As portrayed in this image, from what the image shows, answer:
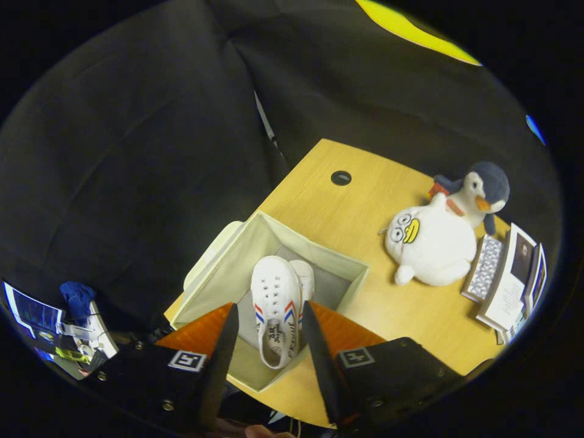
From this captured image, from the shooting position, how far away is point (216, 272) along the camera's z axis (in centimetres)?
28.7

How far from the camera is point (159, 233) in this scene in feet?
2.393

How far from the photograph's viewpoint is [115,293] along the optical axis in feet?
2.102

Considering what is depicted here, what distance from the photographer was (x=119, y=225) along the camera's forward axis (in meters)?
0.572

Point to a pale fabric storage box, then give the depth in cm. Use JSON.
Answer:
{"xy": [336, 258], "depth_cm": 27.4}

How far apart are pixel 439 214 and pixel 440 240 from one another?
0.059 metres

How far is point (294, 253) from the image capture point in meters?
0.446

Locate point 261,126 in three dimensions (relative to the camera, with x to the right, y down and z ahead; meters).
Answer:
(-0.128, -0.499, 0.833)

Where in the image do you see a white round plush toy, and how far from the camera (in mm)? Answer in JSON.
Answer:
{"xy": [431, 247], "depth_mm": 286}

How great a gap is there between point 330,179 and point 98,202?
815mm

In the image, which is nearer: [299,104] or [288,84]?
[288,84]

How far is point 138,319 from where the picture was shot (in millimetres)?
801

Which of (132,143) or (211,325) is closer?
(211,325)

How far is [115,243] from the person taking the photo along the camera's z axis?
582mm

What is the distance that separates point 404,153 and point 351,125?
20.3 cm

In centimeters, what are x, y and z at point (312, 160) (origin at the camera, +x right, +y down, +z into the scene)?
(7.2, -22.0, 62.8)

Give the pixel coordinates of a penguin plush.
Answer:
[482, 191]

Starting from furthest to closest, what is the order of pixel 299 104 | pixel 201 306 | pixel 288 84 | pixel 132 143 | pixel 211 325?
pixel 299 104, pixel 288 84, pixel 132 143, pixel 201 306, pixel 211 325

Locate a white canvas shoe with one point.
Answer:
(275, 303)

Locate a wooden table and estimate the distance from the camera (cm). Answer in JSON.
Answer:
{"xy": [361, 206], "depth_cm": 48.8}

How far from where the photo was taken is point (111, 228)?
544 mm

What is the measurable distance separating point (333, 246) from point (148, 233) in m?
0.742
